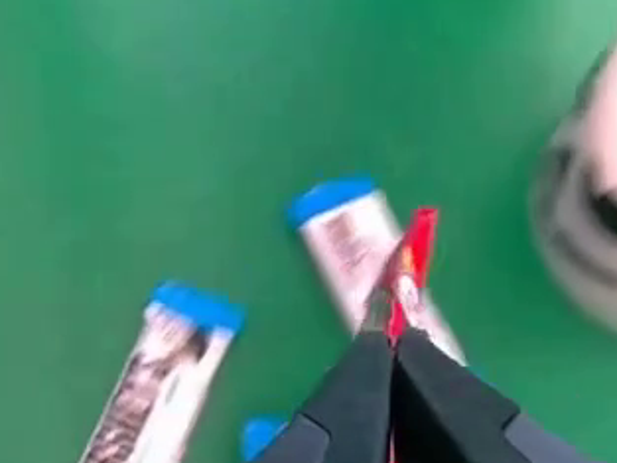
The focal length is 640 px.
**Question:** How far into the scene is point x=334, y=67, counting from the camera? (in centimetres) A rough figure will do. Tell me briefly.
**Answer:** The distance between the lens and point x=334, y=67 is 26 cm.

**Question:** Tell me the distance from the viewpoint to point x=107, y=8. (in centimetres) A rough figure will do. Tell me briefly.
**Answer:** The range from the camera to point x=107, y=8 is 26 cm.

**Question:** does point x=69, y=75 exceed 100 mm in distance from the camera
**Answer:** yes

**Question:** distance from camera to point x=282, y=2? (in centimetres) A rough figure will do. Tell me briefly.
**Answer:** In camera coordinates, point x=282, y=2 has a depth of 27 cm.

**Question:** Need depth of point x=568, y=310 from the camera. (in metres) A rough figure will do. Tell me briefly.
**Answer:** The z-distance from the camera to point x=568, y=310 is 0.24 m.

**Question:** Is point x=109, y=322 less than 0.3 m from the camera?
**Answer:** yes

